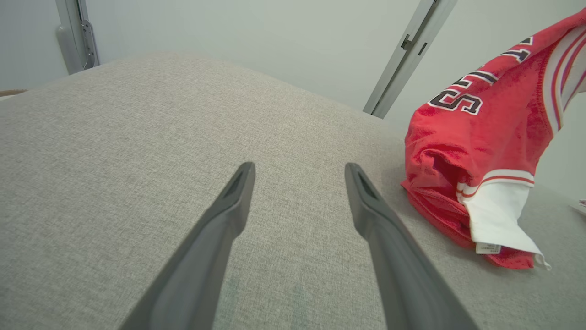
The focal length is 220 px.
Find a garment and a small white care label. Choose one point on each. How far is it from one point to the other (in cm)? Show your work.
Garment: pixel (485, 127), depth ≈ 23.0 cm
Small white care label: pixel (485, 249), depth ≈ 20.3 cm
Difference in the image plane ≈ 12.1 cm
Depth difference = 23.0 - 20.3 = 2.7 cm
Distance = √(difference in the image plane² + depth difference²) = √(12.1² + 2.7²) = 12.4 cm
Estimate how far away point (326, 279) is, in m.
0.169
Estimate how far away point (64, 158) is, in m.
0.181
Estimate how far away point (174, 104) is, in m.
0.272
